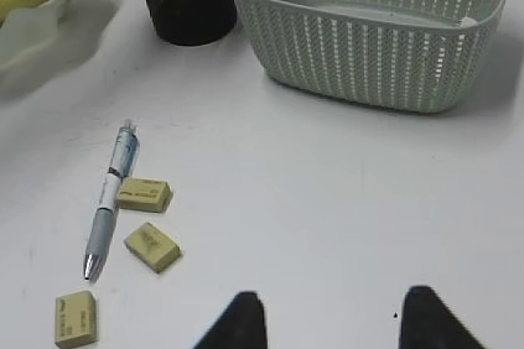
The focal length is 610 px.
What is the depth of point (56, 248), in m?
0.411
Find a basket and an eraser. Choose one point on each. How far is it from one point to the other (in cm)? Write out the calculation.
Basket: pixel (372, 21), depth ≈ 40.5 cm
Eraser: pixel (149, 244), depth ≈ 39.7 cm
Offset in the image plane ≈ 20.7 cm
Depth offset = 40.5 - 39.7 = 0.8 cm
Straight-line distance = sqrt(offset in the image plane^2 + depth offset^2) = sqrt(20.7^2 + 0.8^2) = 20.7 cm
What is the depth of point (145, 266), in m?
0.399
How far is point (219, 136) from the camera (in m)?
0.469
